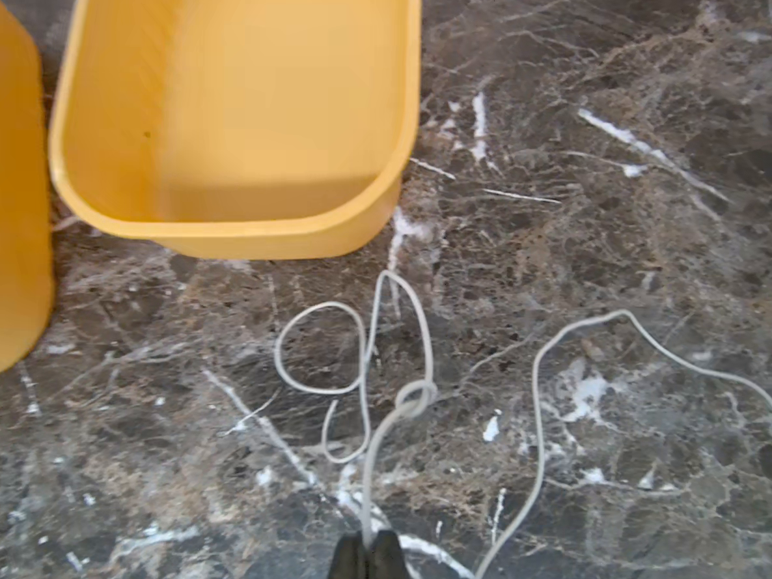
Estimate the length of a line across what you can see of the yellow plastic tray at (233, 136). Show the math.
True size: about 16.0 cm
Edges: (58, 87), (417, 90)
Size in pixels = sqrt((417 - 58)^2 + (90 - 87)^2) = 359 px
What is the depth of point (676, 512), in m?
0.19
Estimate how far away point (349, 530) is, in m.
0.21
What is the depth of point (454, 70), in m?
0.25
